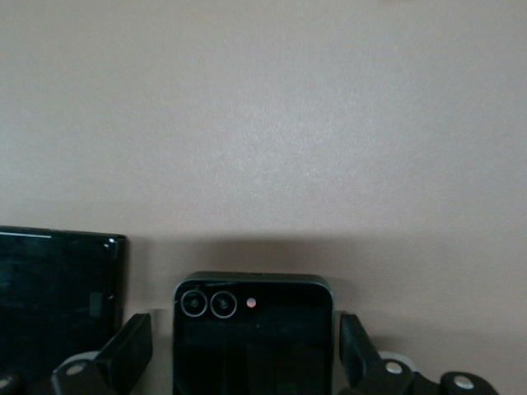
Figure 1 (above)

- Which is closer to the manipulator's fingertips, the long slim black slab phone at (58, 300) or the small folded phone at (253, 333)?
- Pretty sure it's the small folded phone.
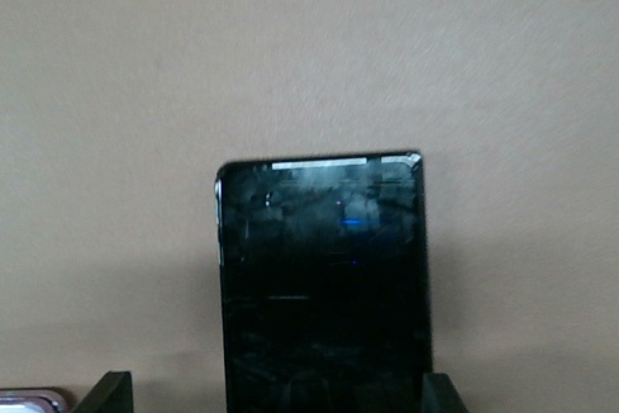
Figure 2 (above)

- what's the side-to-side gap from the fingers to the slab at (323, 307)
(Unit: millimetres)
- 15mm to the right, approximately.
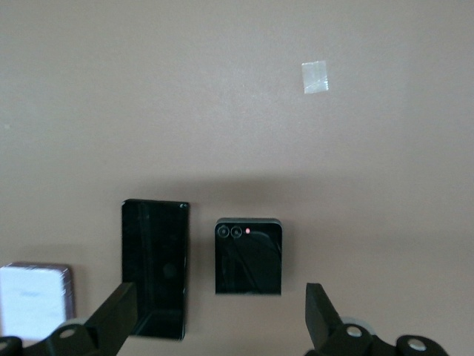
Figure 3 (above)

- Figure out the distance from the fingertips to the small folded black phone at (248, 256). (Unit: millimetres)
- About 137mm.
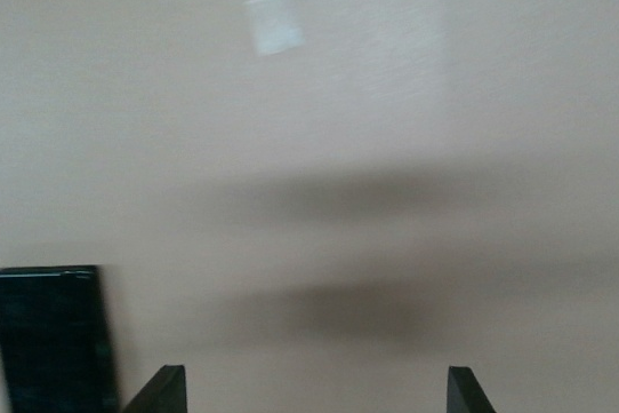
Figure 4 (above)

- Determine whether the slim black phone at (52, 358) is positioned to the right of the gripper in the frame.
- no
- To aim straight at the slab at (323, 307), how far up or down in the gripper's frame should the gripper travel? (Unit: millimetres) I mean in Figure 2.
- You need 26mm up.
